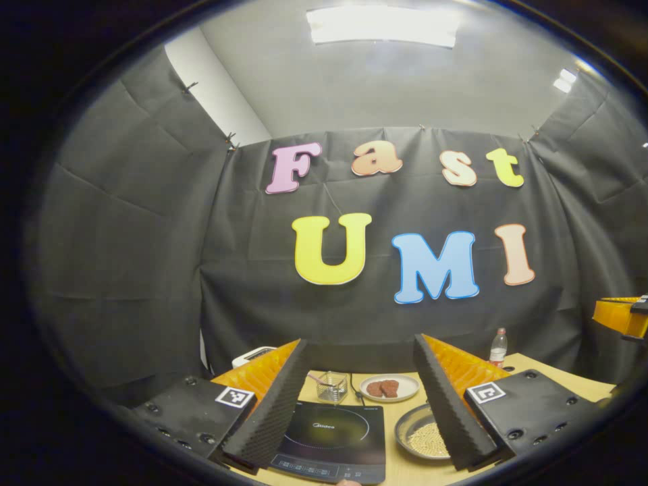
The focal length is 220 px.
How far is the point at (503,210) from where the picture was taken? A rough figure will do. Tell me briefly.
Around 80 centimetres.
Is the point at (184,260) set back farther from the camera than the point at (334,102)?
Nope.
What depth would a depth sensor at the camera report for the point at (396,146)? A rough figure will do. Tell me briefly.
Looks like 110 centimetres.
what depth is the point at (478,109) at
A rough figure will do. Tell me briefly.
I'd estimate 167 centimetres.
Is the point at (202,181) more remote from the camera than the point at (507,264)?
Yep.
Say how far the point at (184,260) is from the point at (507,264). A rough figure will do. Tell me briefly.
approx 153 centimetres
